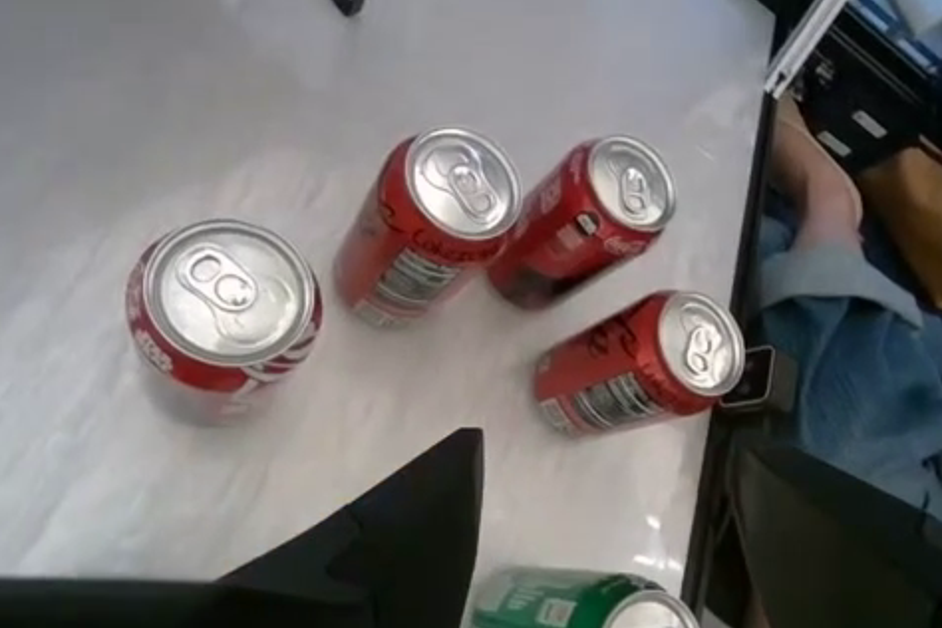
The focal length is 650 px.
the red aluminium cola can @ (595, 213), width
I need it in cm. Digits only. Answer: 5.9
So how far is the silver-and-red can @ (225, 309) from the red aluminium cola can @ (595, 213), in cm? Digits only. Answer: 17.7
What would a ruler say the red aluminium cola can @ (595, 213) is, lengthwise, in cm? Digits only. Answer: 12.3
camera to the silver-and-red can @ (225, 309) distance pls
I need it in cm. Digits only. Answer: 21.9
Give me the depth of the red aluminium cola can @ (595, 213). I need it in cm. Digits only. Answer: 31.9
